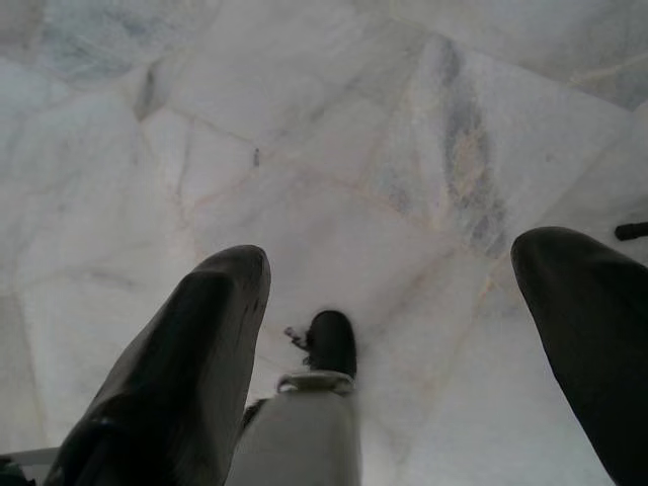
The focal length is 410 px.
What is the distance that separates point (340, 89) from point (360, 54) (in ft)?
0.237

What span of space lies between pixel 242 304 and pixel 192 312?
0.044 ft

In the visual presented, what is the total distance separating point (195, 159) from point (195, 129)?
2.16 inches

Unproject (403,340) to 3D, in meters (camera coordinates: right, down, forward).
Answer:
(0.128, 0.157, 0.630)

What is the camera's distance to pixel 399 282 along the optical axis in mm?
641

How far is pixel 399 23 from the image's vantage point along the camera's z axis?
699 millimetres

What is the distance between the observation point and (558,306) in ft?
0.263

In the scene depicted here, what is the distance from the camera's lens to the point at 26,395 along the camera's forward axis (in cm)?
68.8

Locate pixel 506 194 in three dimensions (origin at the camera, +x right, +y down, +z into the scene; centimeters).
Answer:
(29.6, -7.0, 64.6)

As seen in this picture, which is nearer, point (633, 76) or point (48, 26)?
point (633, 76)

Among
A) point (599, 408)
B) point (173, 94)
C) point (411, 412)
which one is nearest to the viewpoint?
point (599, 408)

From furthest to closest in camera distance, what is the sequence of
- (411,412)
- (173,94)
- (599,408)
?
1. (173,94)
2. (411,412)
3. (599,408)

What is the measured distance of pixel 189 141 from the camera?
0.712m

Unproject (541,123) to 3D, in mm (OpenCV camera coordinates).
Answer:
(358, -188, 657)

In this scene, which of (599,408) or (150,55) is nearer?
(599,408)

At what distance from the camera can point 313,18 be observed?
715 millimetres

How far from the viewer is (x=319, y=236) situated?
665mm

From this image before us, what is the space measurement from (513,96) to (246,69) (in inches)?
17.90

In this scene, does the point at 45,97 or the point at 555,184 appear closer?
the point at 555,184

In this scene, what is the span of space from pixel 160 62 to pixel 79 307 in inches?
17.90

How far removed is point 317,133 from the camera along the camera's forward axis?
688 millimetres

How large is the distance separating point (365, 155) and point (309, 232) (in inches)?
6.19

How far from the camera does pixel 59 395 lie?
682mm
